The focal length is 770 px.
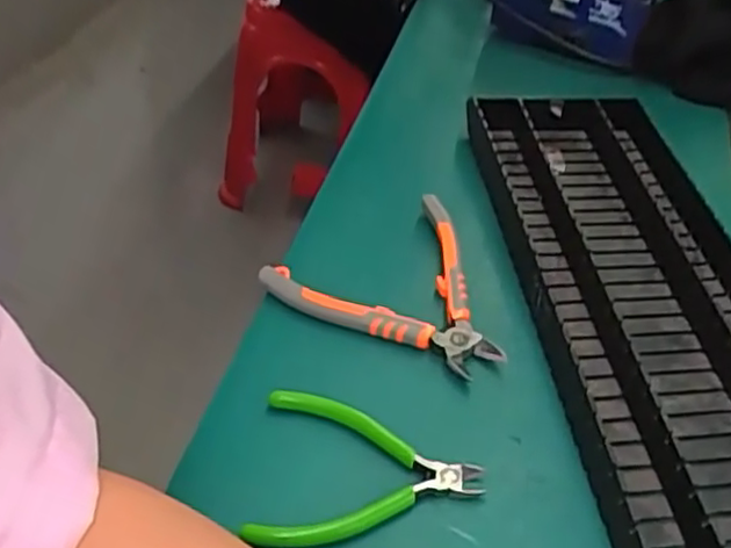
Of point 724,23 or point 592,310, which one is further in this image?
point 724,23

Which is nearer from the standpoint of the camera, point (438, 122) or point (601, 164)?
point (601, 164)

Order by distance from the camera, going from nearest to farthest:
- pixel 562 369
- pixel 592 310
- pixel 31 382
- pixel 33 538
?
pixel 33 538
pixel 31 382
pixel 562 369
pixel 592 310

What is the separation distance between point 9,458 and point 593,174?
43.7 centimetres

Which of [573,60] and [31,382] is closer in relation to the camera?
[31,382]

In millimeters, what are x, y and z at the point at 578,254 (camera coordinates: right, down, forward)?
(137, -12, 489)

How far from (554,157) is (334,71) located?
984mm

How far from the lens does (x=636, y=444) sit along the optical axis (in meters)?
0.395

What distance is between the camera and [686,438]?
39.9 centimetres

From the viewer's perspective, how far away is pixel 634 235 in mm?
515

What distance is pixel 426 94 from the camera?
652 mm

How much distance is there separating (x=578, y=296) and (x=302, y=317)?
0.565ft

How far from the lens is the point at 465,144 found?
585 millimetres

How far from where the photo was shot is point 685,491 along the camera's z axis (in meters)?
0.347

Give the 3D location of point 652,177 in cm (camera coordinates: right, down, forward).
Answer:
(21.6, -7.3, 57.0)

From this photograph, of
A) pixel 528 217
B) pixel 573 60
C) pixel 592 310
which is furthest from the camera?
pixel 573 60

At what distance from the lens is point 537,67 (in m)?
0.717

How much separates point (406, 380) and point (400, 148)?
0.232 meters

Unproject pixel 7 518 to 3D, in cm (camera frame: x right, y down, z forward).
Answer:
(-12.3, 8.4, 26.8)

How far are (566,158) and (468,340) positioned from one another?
21.7 cm

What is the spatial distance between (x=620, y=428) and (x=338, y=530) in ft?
0.532

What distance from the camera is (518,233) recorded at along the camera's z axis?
489 millimetres

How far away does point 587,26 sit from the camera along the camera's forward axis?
26.37 inches
